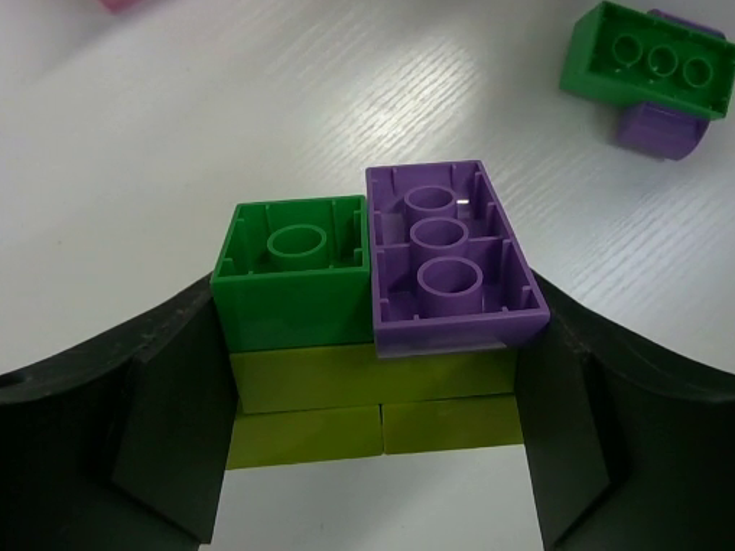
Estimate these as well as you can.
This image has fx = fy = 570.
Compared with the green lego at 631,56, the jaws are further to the left in the image.
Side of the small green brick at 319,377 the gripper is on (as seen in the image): right
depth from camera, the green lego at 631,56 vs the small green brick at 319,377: farther
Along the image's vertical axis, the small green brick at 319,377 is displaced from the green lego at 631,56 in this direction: down.
